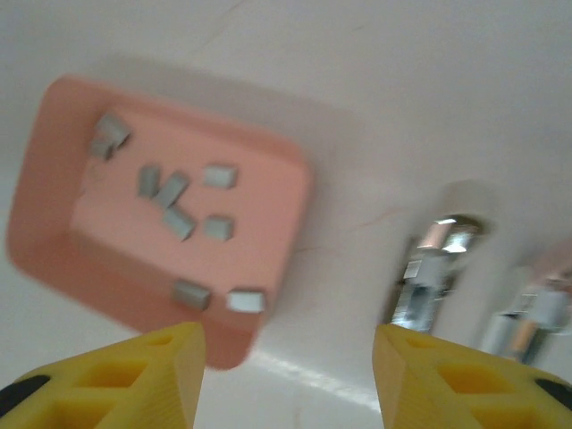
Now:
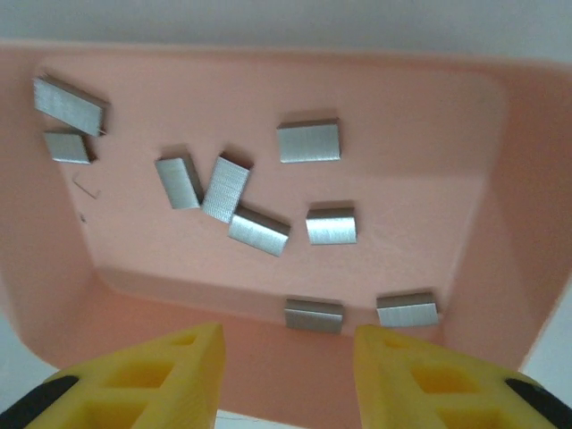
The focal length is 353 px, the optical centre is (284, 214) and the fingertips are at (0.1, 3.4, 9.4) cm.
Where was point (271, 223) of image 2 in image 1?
[185, 219]
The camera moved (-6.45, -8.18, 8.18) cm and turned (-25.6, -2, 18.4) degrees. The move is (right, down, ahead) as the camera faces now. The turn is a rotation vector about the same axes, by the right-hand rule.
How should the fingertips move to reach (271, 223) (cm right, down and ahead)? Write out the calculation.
Same point in image 1: (185, 219)
Lens distortion: small
Without the rotation = (185, 219) rotated by (25.6, 2, -18.4) degrees = (172, 88)
Parallax in y = 88 − 223 = -135 px
Pixels from centre = 88 − 214 = -126 px
Depth = (focal length × move down − pixels from centre × move ahead) ÷ parallax = (353 × (-8.18) − (-126) × 8.18) ÷ (-135) = (-2887.54 − (-1030.68)) ÷ (-135) = -1856.86 ÷ (-135) = 13.8 cm
Right of the camera = (x − centre x) × depth ÷ focal length = (271 − 284) × 13.8 ÷ 353 = -0.5 cm
Down from the camera = (y − centre y) × depth ÷ focal length = (223 − 214) × 13.8 ÷ 353 = 0.4 cm
Offset = (right, down, depth) − fingertips = (-0.5, 0.4, 13.8) − (0.1, 3.4, 9.4) = (-0.6, -3.0, 4.4) cm
Is that point where the fingertips would close? no
